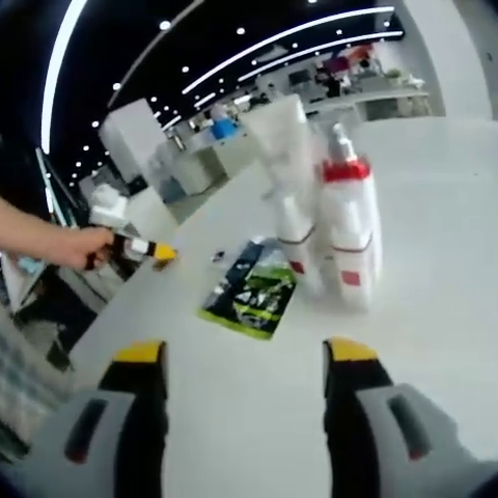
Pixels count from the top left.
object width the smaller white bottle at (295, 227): 2.9 cm.
